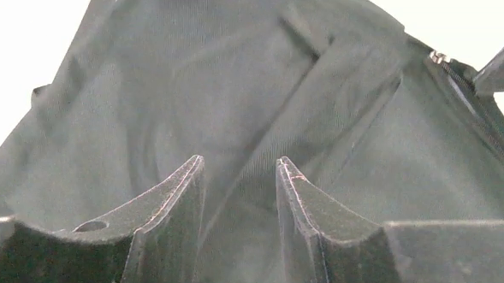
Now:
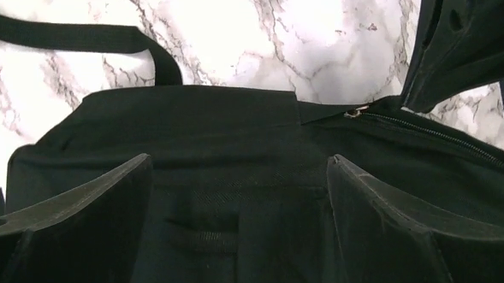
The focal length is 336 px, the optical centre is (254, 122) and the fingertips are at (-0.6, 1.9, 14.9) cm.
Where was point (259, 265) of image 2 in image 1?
[327, 77]
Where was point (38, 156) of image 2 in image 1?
out of view
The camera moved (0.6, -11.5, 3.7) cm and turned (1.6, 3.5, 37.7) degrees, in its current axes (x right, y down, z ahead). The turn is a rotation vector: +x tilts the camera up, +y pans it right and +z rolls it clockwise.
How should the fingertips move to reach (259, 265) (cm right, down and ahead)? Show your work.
In image 1: (327, 77)
Lens distortion: small
Without the rotation = (327, 77) rotated by (-1.6, -3.5, -37.7) degrees = (268, 58)
Parallax in y = 58 − 265 = -207 px
Pixels from centre = 58 − 122 = -64 px
Depth = (focal length × move down − pixels from centre × move ahead) / parallax = (336 × (-11.5) − (-64) × 3.7) / (-207) = (-3864 − (-236.8)) / (-207) = -3627.2 / (-207) = 17.5 cm
Right of the camera = (x − centre x) × depth / focal length = (259 − 254) × 17.5 / 336 = 0.3 cm
Down from the camera = (y − centre y) × depth / focal length = (265 − 122) × 17.5 / 336 = 7.4 cm
From the fingertips = (right, down, depth) − fingertips = (0.3, 7.4, 17.5) − (-0.6, 1.9, 14.9) = (0.9, 5.5, 2.6) cm
Would the fingertips close on that exact spot? no
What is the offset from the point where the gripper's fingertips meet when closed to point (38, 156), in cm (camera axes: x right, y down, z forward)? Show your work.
In image 1: out of view, so can't triangulate
Estimated depth ≈ 23.4 cm
Right of the camera ≈ -15.2 cm
Down from the camera ≈ 2.5 cm
From the fingertips = (right, down, depth) − fingertips = (-15.2, 2.5, 23.4) − (-0.6, 1.9, 14.9) = (-14.6, 0.6, 8.5) cm
Would the fingertips close on that exact spot? no
